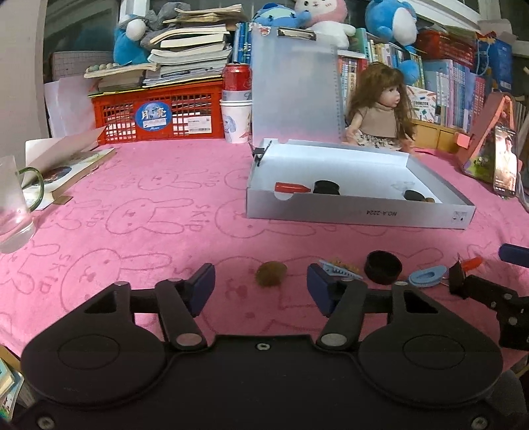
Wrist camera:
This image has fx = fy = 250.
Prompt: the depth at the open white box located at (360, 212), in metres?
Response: Roughly 0.251 metres.

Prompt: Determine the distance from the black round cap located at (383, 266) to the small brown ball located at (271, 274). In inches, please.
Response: I'd say 3.8 inches.

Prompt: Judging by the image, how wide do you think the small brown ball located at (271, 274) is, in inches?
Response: 0.9 inches, roughly.

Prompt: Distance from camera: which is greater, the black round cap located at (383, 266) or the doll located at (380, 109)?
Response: The doll lies farther out.

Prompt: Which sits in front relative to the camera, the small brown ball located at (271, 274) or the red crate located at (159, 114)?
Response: The small brown ball is closer.

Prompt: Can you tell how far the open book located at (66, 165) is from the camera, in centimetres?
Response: It's roughly 38.5 centimetres from the lens.

